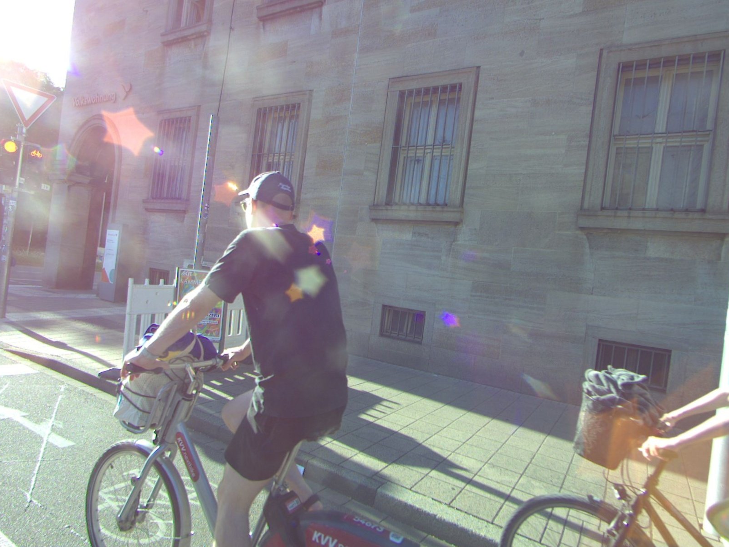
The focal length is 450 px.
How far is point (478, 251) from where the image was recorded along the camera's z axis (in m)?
6.98

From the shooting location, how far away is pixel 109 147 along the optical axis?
14.7 metres

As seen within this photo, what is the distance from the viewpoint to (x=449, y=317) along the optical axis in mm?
7122

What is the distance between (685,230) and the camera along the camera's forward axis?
557 centimetres

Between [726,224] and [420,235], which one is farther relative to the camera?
[420,235]

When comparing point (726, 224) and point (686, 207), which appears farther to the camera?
point (686, 207)

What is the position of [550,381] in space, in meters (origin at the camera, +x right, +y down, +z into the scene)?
(2.61, 1.46, 6.28)

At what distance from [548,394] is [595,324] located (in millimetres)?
1123

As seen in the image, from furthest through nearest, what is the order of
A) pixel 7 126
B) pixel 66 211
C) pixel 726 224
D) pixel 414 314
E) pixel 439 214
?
pixel 7 126 > pixel 66 211 > pixel 414 314 > pixel 439 214 > pixel 726 224

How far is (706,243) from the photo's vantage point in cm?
555

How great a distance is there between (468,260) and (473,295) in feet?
1.73

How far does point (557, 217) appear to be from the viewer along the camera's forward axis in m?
6.43

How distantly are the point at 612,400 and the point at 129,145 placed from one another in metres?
12.4

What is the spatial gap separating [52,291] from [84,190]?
3133 millimetres

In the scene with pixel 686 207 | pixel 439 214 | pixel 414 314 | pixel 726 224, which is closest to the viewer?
pixel 726 224

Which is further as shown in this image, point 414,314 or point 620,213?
point 414,314

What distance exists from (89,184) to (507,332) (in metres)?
13.4

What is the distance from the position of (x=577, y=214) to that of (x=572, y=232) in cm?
26

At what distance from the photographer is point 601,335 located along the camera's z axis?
6.03 meters

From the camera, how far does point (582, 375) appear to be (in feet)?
20.0

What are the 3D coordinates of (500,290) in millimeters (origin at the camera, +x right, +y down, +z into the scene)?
(2058, 239, 6771)

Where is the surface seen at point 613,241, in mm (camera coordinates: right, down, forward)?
(3338, -409, 6052)

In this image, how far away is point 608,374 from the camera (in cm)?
606
